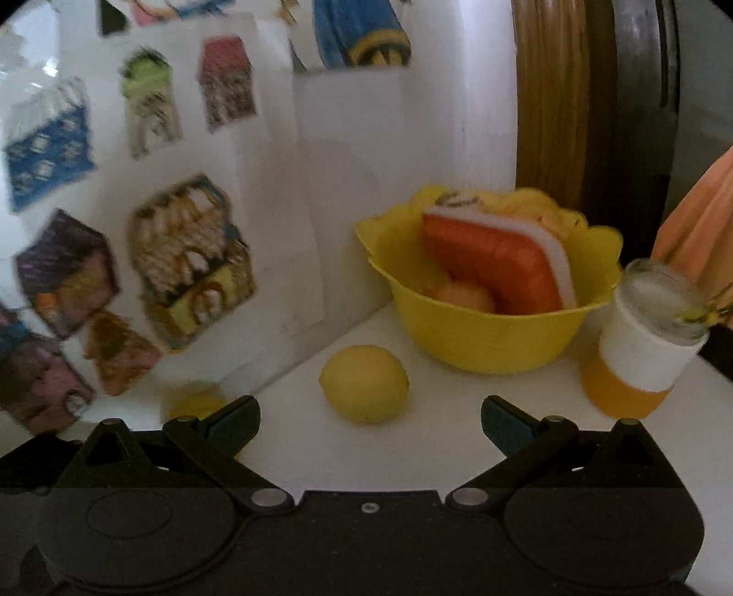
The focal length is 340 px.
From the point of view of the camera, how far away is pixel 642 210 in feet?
1.29

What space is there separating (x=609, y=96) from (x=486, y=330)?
38.2cm

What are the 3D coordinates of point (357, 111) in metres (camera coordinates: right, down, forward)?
(-0.011, -0.165, 0.241)

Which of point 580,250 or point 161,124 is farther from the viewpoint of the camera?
point 580,250

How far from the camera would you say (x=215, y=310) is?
218mm

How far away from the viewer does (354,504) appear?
53mm

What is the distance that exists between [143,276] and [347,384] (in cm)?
15.0

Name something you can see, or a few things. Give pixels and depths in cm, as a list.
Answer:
- jar (642, 349): 17.0 cm
- paler lemon (364, 383): 22.5 cm
- yellow bowl (481, 339): 21.3 cm
- white table (458, 440): 22.8 cm

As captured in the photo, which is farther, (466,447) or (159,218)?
(466,447)

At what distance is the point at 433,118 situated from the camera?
0.991 feet

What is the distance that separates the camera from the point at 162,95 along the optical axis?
0.14m

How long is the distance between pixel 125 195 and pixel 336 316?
211 mm

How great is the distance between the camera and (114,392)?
6.88 inches

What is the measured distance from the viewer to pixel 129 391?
184mm

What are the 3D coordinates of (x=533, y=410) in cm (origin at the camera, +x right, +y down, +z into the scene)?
(12.6, 7.3, 23.7)

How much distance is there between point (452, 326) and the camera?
21.1cm

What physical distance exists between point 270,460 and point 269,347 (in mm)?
92
